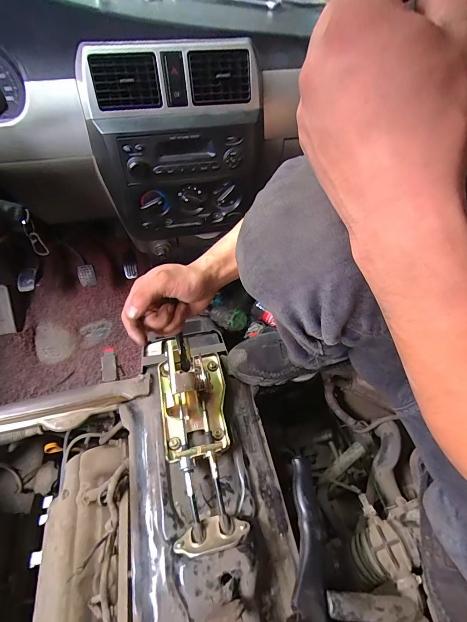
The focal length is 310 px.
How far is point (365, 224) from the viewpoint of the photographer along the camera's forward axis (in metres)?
0.164

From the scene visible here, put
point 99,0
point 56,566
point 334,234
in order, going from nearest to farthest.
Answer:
point 334,234, point 99,0, point 56,566

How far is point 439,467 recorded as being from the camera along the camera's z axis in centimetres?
36.0

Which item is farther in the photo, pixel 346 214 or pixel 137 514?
pixel 137 514

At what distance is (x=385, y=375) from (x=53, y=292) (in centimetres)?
95.0

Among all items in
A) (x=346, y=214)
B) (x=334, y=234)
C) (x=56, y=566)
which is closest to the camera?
(x=346, y=214)

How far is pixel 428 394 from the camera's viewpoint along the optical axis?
18.6 centimetres

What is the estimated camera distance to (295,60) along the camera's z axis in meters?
0.481

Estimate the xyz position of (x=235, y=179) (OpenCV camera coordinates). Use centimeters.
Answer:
(0.3, -21.9, 51.7)

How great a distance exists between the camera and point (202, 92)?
449mm

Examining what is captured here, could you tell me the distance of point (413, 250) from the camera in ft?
0.493

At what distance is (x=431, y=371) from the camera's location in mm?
175

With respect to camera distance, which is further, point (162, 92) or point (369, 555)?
point (369, 555)

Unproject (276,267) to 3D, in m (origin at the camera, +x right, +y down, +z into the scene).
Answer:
(0.031, -0.032, 0.227)

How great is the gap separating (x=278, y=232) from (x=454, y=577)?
0.565 metres

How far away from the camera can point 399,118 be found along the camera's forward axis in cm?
13.8

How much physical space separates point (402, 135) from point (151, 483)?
54.1cm

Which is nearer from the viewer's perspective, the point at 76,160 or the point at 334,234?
the point at 334,234

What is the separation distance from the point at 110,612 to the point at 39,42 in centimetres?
80.2

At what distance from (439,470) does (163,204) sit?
52.7cm

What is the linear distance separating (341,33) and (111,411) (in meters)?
0.602

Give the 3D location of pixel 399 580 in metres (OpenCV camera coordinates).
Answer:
(0.262, 0.424, 0.487)

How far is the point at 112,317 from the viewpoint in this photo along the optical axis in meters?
0.932
